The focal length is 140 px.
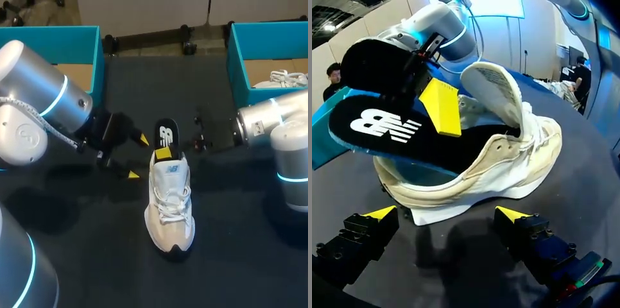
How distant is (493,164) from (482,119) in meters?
0.070

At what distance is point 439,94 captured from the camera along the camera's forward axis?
0.091 meters

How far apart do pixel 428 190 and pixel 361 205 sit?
18.9 centimetres

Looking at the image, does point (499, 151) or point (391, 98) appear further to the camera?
point (391, 98)

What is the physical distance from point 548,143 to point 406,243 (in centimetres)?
24.4

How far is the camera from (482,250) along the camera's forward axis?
143 mm

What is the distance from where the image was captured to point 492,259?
0.440 ft

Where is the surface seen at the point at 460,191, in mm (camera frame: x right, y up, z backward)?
(-4, -33, -117)

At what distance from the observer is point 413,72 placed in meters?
0.115

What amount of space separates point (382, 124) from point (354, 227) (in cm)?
7.1

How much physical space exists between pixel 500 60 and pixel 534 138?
90.36 inches

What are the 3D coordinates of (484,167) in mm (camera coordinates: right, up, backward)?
(15, -11, -113)

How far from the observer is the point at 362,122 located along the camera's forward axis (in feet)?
0.213

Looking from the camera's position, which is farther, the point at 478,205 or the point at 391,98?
the point at 478,205

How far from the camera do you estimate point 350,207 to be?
0.182 metres

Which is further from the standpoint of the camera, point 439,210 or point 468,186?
point 439,210

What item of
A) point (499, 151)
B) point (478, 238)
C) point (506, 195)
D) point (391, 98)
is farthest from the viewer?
point (506, 195)

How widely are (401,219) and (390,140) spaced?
6.17 inches

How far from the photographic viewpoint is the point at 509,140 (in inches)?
4.34

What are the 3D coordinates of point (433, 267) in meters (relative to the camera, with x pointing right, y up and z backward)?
(-0.036, -0.149, -0.129)

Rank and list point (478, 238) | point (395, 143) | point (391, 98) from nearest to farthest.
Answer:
point (395, 143)
point (391, 98)
point (478, 238)

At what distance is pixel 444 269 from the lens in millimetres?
127

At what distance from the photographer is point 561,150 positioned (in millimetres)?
231
